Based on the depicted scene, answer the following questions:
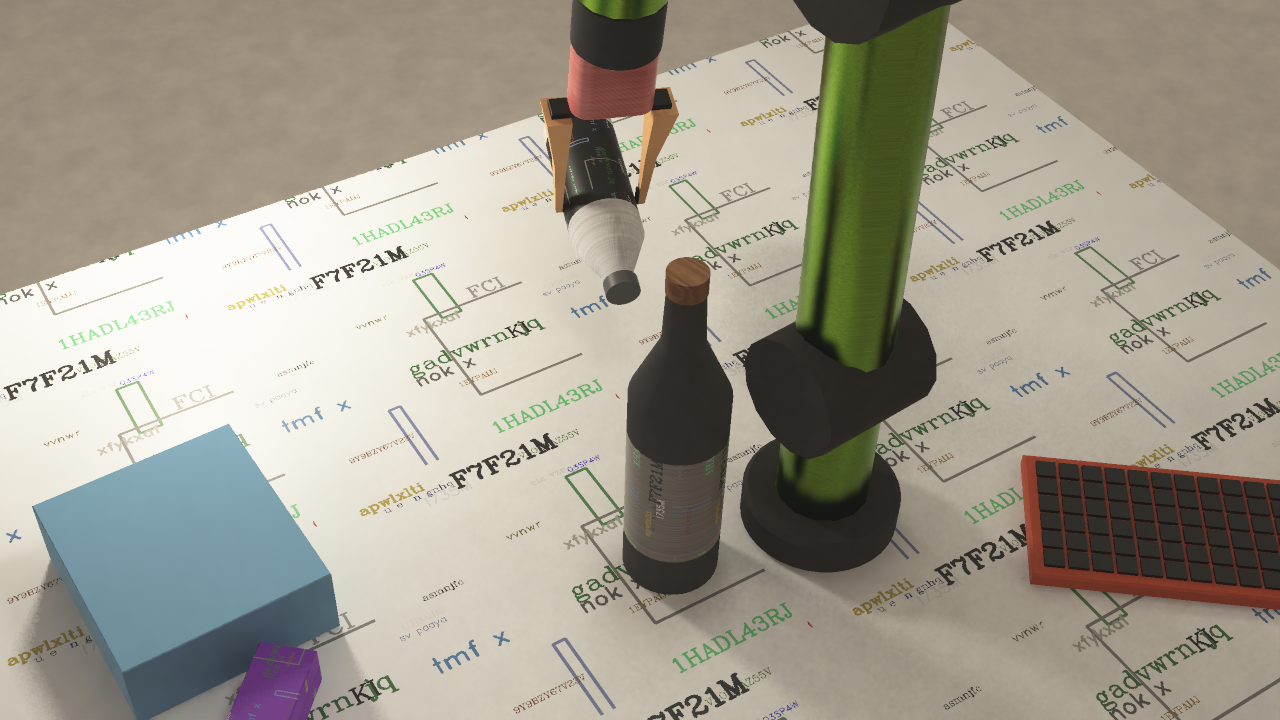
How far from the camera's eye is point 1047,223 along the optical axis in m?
1.615

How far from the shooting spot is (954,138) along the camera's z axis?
1712 mm

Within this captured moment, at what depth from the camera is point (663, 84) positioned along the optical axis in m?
1.768

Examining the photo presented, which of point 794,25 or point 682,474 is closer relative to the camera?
point 682,474

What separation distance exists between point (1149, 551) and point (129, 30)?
237.9 cm

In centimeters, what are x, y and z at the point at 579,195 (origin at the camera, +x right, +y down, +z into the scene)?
(-5.2, -14.1, 140.0)

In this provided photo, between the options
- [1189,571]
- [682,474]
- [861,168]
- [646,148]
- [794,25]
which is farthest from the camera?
[794,25]

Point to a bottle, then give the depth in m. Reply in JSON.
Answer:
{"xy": [602, 208], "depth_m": 1.384}

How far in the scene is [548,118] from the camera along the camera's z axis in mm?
1317

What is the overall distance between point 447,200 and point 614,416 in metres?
0.337

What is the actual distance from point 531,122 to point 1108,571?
0.768 metres

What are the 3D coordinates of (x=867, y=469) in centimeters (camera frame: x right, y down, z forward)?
(17.6, 8.5, 126.4)

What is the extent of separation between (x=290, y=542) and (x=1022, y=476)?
0.600 m

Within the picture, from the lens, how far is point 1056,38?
10.325ft

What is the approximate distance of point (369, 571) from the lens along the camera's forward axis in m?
1.281

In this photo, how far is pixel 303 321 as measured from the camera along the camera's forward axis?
1484mm

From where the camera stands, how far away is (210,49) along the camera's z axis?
3043 mm

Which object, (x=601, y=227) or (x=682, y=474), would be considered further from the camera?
(x=601, y=227)
